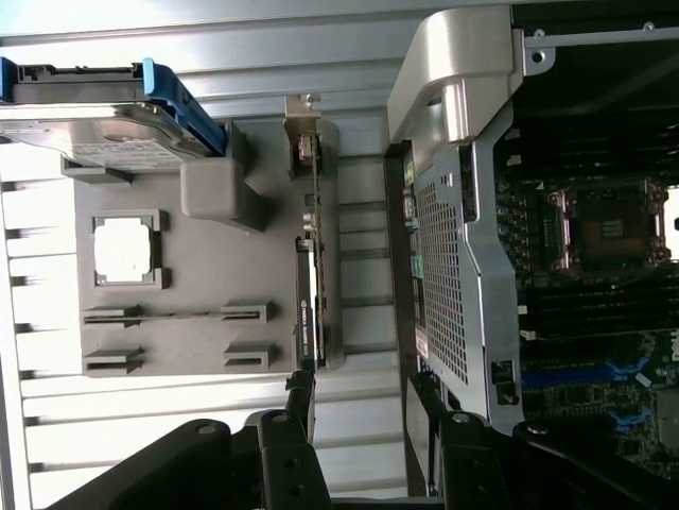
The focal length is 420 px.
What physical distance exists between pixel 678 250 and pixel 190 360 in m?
0.40

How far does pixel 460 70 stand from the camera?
7.23 inches

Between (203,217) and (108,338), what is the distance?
7.94 inches

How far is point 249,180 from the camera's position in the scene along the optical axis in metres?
0.35

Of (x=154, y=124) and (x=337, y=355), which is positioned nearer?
(x=154, y=124)

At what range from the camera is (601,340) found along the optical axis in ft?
1.11

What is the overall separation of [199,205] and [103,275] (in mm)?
176

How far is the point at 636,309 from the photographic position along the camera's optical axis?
33.5 centimetres

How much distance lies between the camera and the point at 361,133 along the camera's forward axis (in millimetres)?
352

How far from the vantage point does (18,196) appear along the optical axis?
35.0 centimetres

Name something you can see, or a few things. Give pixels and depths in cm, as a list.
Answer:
- gpu (310, 272): 27.1 cm

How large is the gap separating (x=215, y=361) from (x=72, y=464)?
0.16 m

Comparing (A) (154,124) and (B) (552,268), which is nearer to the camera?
(A) (154,124)

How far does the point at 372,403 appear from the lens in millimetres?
356

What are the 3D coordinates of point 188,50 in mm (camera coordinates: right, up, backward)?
(-127, 177, -350)

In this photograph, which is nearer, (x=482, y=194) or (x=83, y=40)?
(x=482, y=194)

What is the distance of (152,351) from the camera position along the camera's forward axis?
0.35 m

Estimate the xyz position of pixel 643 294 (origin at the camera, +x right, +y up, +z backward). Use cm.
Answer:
(24.8, -2.8, -33.6)
